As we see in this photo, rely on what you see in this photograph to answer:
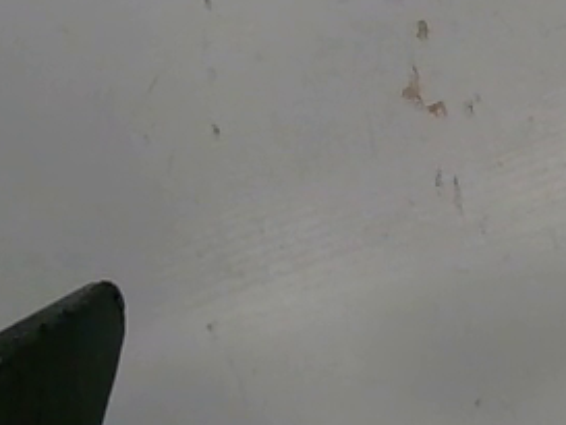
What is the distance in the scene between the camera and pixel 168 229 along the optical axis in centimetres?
38.4

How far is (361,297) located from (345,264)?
0.017 metres

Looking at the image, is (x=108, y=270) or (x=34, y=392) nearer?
(x=34, y=392)

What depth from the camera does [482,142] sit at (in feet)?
1.178

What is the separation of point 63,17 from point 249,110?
0.103 meters

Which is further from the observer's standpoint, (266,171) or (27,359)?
(266,171)

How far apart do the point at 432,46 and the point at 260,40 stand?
81 mm

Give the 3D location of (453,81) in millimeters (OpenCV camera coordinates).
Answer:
(78, -60, 363)

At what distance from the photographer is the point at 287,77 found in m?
0.378

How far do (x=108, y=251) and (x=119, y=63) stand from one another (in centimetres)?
8.9

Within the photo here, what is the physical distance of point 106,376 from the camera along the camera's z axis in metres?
0.148

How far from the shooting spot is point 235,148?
381 millimetres

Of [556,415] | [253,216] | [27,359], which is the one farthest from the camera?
[253,216]

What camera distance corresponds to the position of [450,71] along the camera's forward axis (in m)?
0.364

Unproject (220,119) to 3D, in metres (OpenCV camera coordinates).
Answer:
(-0.028, -0.044, 0.383)

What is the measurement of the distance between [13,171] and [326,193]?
0.148 metres

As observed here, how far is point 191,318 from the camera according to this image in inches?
14.95

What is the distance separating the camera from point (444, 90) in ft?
1.194

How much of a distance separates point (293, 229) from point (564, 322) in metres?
0.129

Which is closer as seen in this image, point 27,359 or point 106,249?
point 27,359

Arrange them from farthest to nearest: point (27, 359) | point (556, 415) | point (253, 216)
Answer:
point (253, 216)
point (556, 415)
point (27, 359)

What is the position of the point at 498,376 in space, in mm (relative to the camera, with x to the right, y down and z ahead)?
(95, 72, 352)

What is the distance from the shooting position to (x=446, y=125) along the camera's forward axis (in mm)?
363
